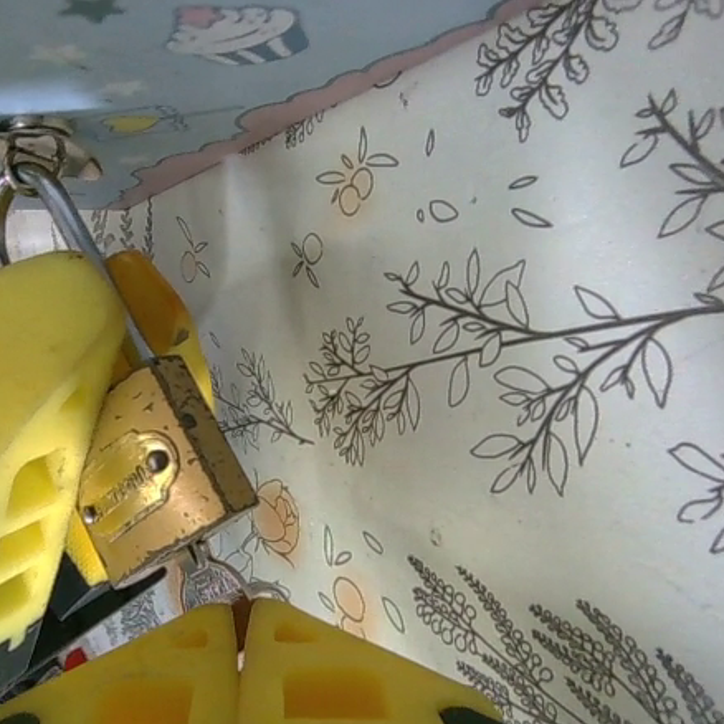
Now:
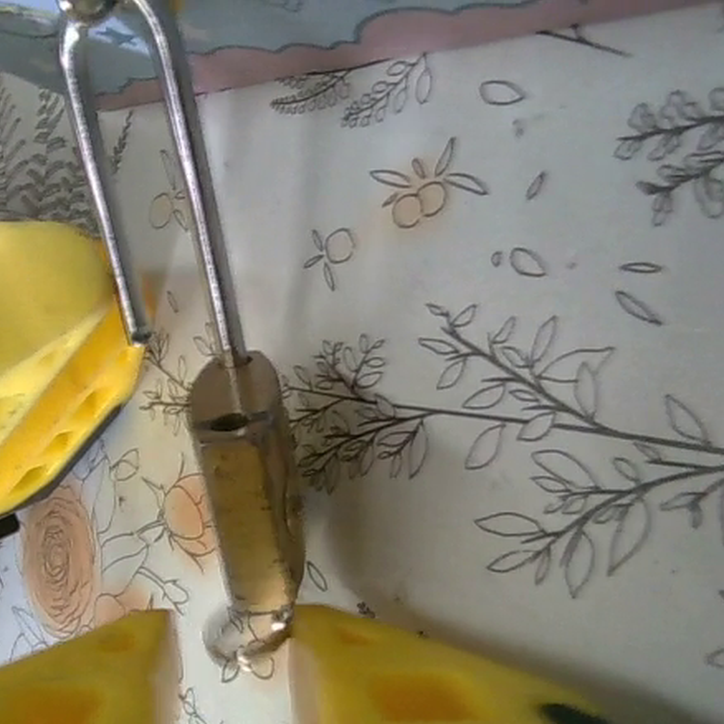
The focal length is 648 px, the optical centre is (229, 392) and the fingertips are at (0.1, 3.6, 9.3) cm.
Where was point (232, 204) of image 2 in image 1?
[232, 243]
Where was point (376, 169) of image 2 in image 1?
[319, 174]
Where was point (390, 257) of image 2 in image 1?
[348, 243]
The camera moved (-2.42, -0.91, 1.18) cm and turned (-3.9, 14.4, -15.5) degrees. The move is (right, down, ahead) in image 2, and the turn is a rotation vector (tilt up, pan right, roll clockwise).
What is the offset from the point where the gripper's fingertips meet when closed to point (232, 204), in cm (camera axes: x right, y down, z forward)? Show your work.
In image 1: (232, 243)
Lens distortion: small
Without the rotation = (232, 243) rotated by (3.9, -14.4, 15.5) degrees = (115, 176)
Disparity in x = 115 − 232 = -117 px
Pixels from centre = 115 − 229 = -114 px
Depth = (focal length × move right − pixels from centre × move ahead) / disparity = (648 × (-2.42) − (-114) × 1.18) / (-117) = (-1568.16 − (-134.52)) / (-117) = -1433.64 / (-117) = 12.3 cm
Right of the camera = (x − centre x) × depth / focal length = (232 − 229) × 12.3 / 648 = 0.1 cm
Down from the camera = (y − centre y) × depth / focal length = (204 − 392) × 12.3 / 648 = -3.6 cm
From the fingertips = (right, down, depth) − fingertips = (0.1, -3.6, 12.3) − (0.1, 3.6, 9.3) = (0.0, -7.2, 3.0) cm
Would the fingertips close on that exact spot? no
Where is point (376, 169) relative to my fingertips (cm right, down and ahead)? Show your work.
In image 1: (319, 174)
Lens distortion: small
Without the rotation = (319, 174) rotated by (3.9, -14.4, 15.5) degrees = (219, 138)
Disparity in x = 219 − 376 = -157 px
Pixels from centre = 219 − 229 = -10 px
Depth = (focal length × move right − pixels from centre × move ahead) / disparity = (648 × (-2.42) − (-10) × 1.18) / (-157) = (-1568.16 − (-11.8)) / (-157) = -1556.36 / (-157) = 9.9 cm
Right of the camera = (x − centre x) × depth / focal length = (376 − 229) × 9.9 / 648 = 2.2 cm
Down from the camera = (y − centre y) × depth / focal length = (169 − 392) × 9.9 / 648 = -3.4 cm
From the fingertips = (right, down, depth) − fingertips = (2.2, -3.4, 9.9) − (0.1, 3.6, 9.3) = (2.1, -7.0, 0.6) cm
Would the fingertips close on that exact spot? no
